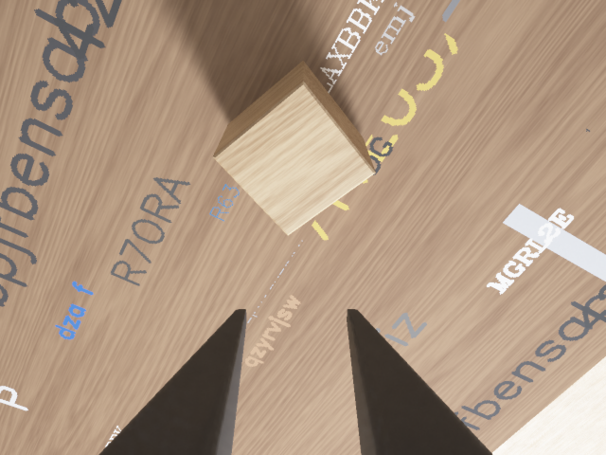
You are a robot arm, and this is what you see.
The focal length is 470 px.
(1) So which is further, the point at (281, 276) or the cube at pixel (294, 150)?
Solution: the point at (281, 276)
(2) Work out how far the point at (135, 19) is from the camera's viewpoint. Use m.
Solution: 0.225 m
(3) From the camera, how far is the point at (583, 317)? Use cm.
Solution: 31.3 cm
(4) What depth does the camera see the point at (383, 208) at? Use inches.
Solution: 10.8 in
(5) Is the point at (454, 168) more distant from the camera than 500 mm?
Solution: no
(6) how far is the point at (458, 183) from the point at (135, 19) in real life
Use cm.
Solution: 18.8 cm
